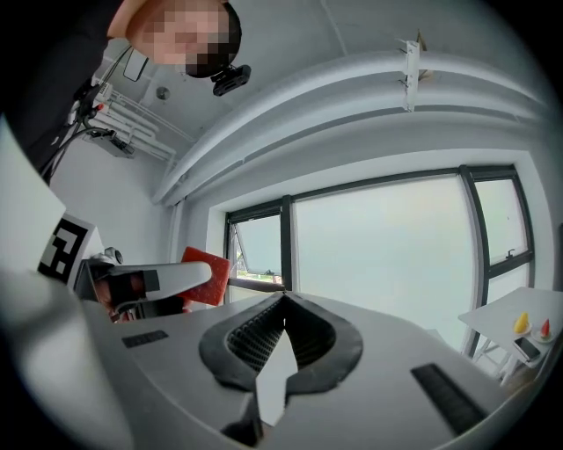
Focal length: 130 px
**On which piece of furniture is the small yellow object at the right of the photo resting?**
On a white table

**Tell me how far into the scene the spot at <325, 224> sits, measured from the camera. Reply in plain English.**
From where the picture was taken, the spot at <325, 224> is about 109.7 centimetres away.

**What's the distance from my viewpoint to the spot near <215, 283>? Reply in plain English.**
The camera is separated from the spot near <215, 283> by 13.7 centimetres.

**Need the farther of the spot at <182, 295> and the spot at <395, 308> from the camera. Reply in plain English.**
Between the spot at <182, 295> and the spot at <395, 308>, the one lying at greater depth is the spot at <395, 308>.

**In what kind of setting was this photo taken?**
An indoor room with large windows

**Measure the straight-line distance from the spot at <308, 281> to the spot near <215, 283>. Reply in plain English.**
Measured in 3D, the distance from the spot at <308, 281> to the spot near <215, 283> is 107.9 centimetres.

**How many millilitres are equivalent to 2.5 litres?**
2500 millilitres

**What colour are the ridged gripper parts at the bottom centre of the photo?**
Black

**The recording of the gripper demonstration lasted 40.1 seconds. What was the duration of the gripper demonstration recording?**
The recording lasted 40.1 seconds.

